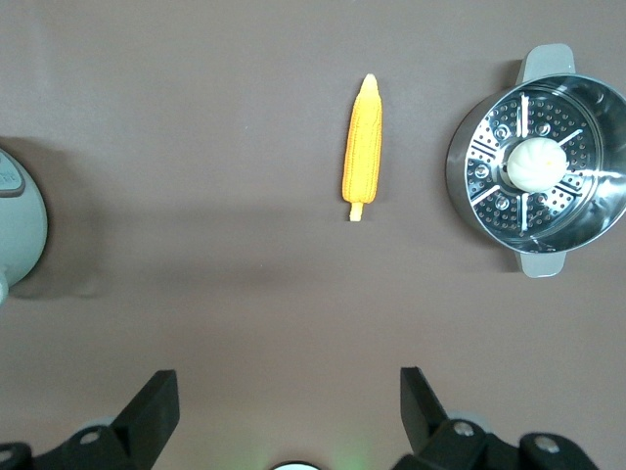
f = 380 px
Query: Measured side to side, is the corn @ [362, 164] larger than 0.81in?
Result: yes
